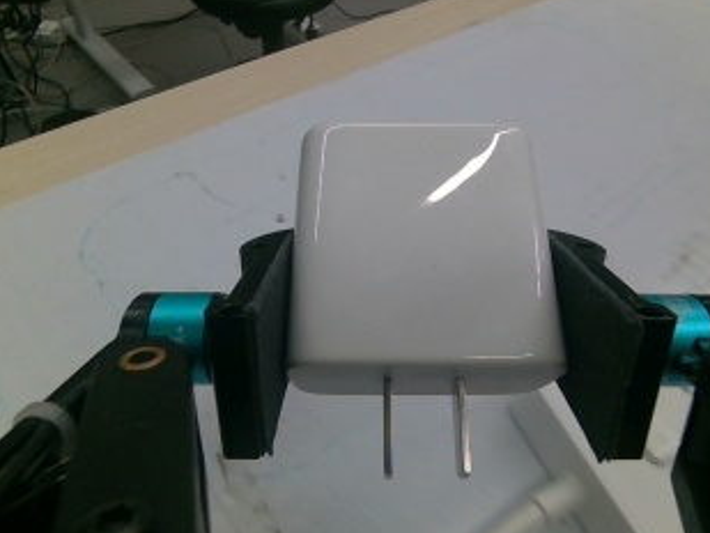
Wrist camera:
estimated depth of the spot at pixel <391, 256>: 9.5 cm
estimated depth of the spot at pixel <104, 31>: 161.4 cm
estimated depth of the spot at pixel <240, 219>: 26.8 cm
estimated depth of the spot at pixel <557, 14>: 42.9 cm
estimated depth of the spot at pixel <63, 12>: 160.3 cm
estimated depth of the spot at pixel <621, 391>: 7.4 cm
